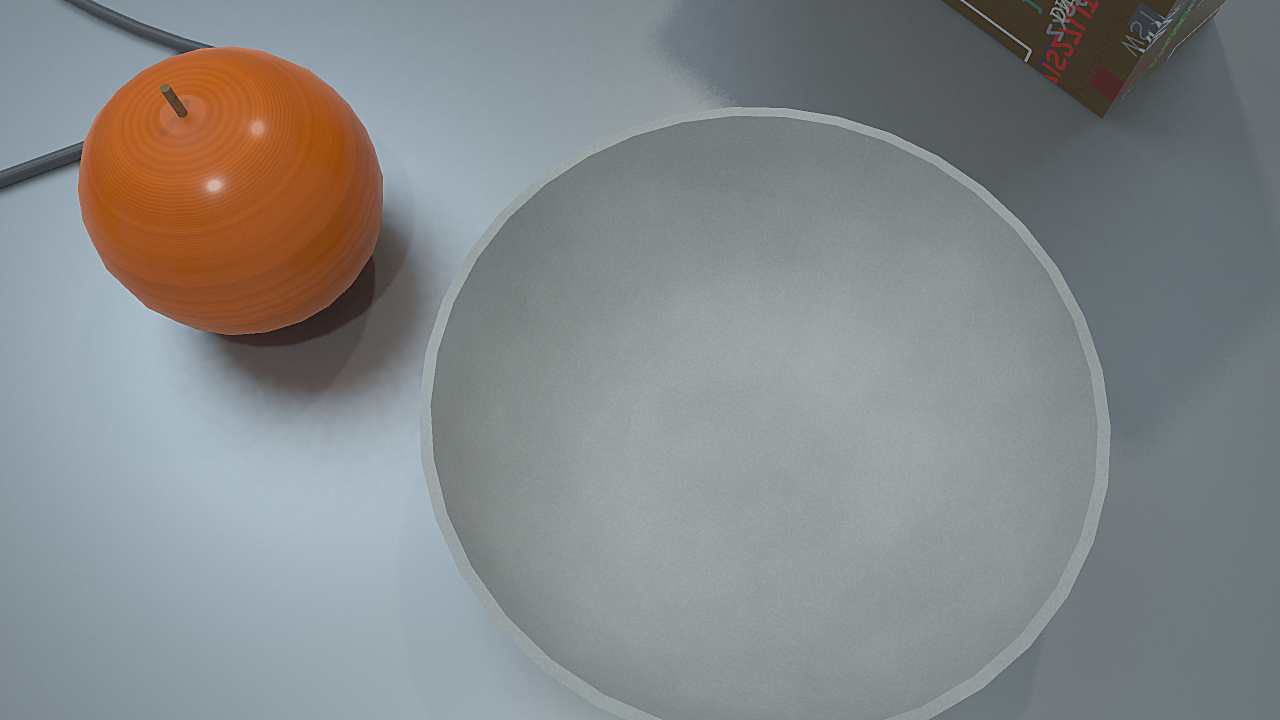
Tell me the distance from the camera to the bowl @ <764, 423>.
30.1 centimeters.
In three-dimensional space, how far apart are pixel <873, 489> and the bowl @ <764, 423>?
3.6 centimeters.
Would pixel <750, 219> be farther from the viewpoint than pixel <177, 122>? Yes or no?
Yes.
